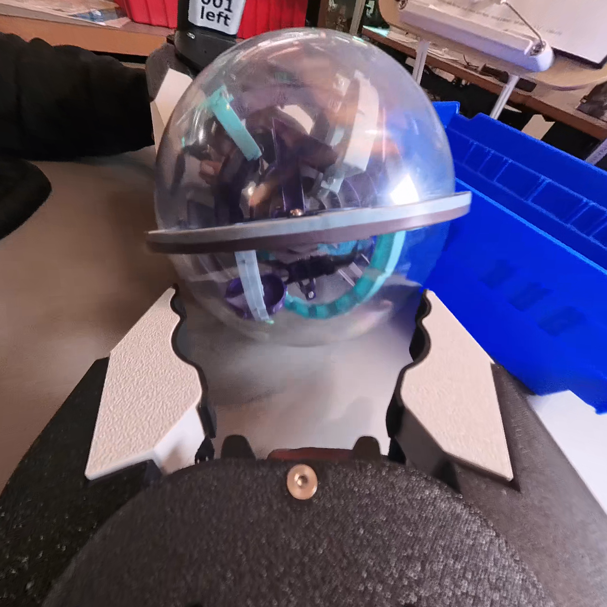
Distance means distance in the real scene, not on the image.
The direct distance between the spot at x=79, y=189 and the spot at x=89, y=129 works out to 6.4 cm.
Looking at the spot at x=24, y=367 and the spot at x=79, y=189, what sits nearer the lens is the spot at x=24, y=367.
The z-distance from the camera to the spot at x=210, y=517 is 4.5 cm.
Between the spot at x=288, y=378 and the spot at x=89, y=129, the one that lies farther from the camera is the spot at x=89, y=129.
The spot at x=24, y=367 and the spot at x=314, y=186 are 19.5 cm apart.
